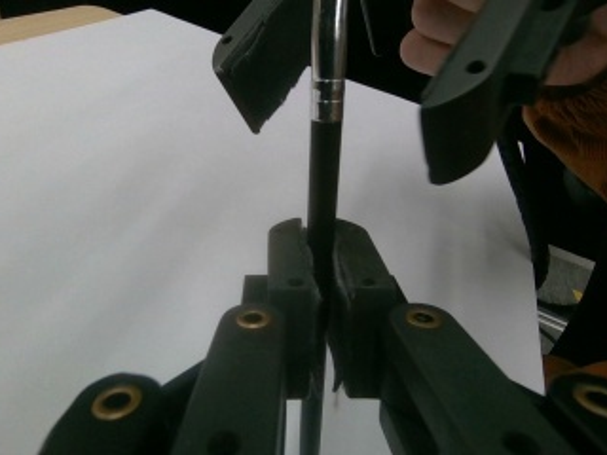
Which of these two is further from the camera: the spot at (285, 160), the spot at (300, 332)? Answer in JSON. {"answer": "spot at (285, 160)"}
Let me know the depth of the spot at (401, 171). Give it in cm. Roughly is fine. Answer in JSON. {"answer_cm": 37}
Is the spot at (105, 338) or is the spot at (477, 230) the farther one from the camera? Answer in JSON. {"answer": "spot at (477, 230)"}
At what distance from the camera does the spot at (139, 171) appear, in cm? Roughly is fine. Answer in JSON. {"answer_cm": 28}
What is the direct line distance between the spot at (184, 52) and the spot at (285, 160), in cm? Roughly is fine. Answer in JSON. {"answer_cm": 22}
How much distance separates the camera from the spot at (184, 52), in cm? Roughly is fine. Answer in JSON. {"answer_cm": 45}
